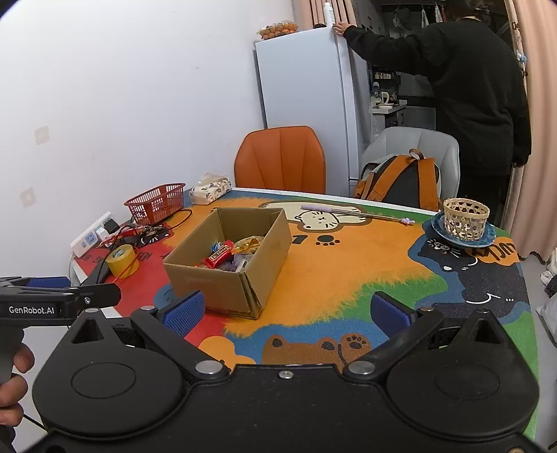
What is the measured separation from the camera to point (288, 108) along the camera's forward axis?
1326mm

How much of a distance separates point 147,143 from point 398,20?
2.637 m

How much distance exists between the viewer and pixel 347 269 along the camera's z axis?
1.578ft

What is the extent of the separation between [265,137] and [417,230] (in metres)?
1.029

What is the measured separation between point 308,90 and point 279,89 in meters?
0.176

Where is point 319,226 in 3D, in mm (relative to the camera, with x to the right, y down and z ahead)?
(82, -8, 642)

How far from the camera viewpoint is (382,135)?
107.5cm

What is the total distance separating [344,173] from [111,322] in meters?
1.387

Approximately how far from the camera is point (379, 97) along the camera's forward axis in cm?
204.6

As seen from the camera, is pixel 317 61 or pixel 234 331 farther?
pixel 317 61

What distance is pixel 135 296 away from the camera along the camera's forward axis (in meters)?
0.471

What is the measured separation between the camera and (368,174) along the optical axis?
1030mm

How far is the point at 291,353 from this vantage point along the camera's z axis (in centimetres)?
33.3

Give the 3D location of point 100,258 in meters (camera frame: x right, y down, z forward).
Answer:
(-0.553, 0.087, 0.628)

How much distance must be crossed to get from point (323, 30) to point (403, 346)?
140.8 cm

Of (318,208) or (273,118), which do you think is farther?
(273,118)

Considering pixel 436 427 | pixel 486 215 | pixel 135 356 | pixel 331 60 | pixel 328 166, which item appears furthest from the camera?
pixel 328 166

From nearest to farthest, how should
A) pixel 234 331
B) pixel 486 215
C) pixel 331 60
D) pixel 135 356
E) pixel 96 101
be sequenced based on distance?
pixel 135 356, pixel 234 331, pixel 486 215, pixel 96 101, pixel 331 60

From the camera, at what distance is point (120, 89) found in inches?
28.28

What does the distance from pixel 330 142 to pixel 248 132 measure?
45.8 cm

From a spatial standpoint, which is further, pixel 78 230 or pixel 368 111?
pixel 368 111

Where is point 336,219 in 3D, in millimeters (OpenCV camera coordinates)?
(131, -27, 661)

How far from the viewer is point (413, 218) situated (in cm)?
61.2
